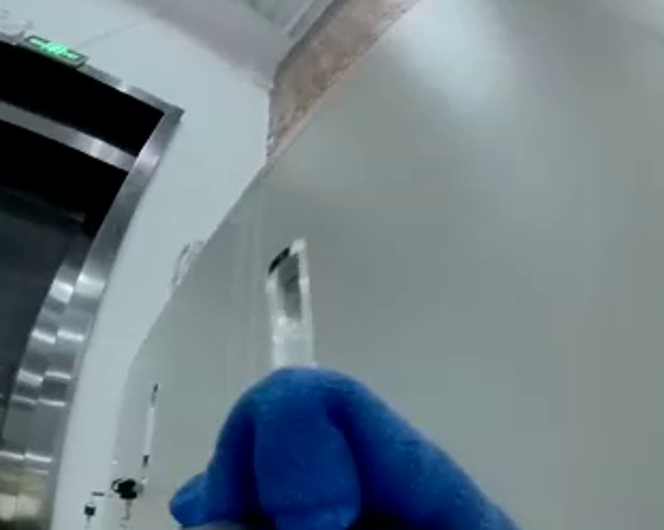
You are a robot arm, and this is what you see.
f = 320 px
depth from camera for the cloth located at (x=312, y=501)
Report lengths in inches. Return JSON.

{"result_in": 2.9}

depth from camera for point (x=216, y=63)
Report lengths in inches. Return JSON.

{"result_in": 102.6}

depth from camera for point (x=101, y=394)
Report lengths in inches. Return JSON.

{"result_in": 23.5}

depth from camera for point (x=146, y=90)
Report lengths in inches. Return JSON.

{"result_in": 63.8}

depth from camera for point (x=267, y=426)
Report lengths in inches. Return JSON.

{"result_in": 3.3}

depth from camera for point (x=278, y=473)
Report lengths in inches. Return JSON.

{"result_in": 3.1}

